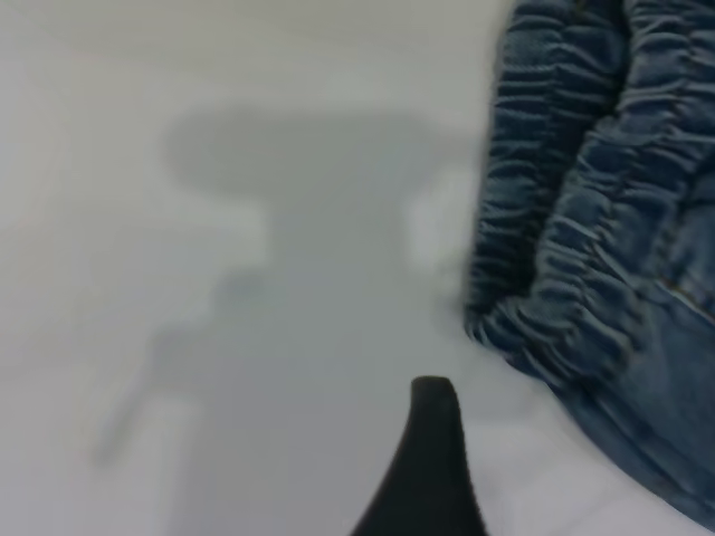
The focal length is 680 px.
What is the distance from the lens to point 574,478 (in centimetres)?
26.6

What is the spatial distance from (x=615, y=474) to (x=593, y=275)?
0.286 feet

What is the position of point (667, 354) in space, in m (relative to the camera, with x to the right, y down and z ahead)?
(0.107, 0.028, 0.245)

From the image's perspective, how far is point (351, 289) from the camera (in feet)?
0.81

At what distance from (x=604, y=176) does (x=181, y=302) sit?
0.15 m

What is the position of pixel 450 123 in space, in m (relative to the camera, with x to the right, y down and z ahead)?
(0.031, -0.055, 0.247)

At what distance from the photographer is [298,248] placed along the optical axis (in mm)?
244

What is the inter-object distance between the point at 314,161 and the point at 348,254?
3.5cm

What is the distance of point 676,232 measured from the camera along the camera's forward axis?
0.24 metres

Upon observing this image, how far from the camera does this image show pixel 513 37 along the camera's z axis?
0.24m

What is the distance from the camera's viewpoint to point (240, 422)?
0.25 meters

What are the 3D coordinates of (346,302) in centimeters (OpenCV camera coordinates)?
(-0.7, 1.0, 24.8)

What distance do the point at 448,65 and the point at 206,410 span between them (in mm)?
151

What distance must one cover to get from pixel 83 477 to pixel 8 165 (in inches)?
4.35

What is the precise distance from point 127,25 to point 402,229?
116 mm

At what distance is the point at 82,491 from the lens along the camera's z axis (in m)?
0.24

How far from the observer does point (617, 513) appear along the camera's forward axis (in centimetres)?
27.0

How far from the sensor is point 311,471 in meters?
0.25
